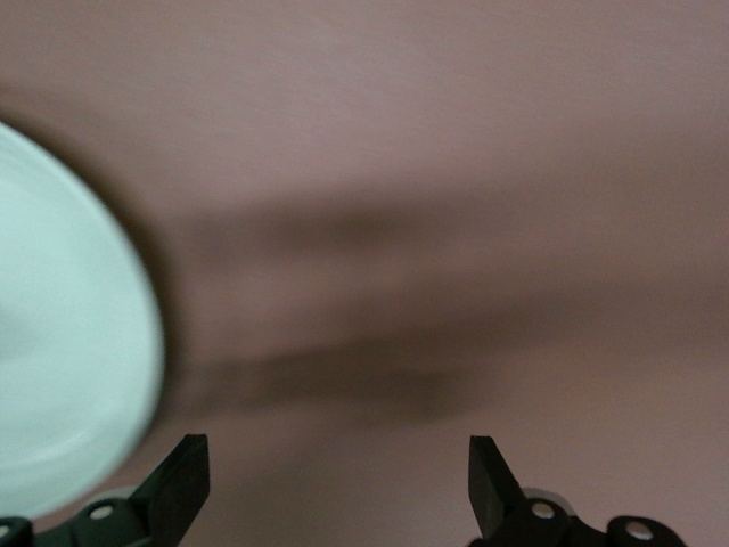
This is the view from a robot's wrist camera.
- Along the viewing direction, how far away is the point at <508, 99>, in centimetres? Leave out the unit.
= 20.0
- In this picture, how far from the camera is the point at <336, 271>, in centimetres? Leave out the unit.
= 21.5
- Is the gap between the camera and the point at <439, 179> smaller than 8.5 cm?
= Nope
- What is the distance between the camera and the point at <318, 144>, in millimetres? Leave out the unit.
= 200
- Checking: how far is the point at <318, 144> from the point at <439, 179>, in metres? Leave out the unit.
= 0.058
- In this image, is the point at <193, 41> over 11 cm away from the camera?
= Yep
